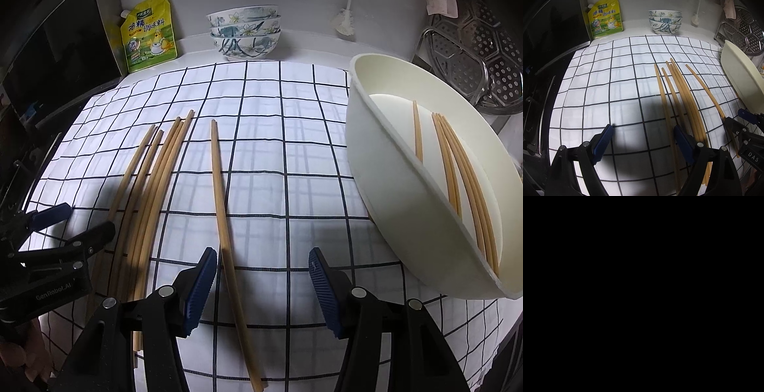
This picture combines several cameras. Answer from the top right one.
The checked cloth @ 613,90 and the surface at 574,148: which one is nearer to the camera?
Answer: The surface at 574,148.
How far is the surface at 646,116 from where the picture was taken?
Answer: 129 millimetres.
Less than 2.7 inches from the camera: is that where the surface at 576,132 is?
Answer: No.
